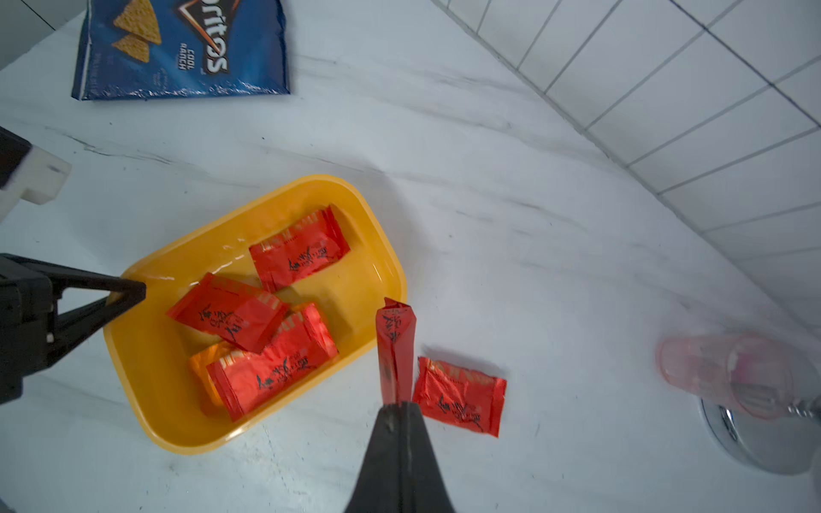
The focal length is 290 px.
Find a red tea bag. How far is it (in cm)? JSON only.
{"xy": [295, 253], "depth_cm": 29.7}
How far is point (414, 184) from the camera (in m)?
0.36
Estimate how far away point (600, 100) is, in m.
0.37
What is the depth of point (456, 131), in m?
0.38
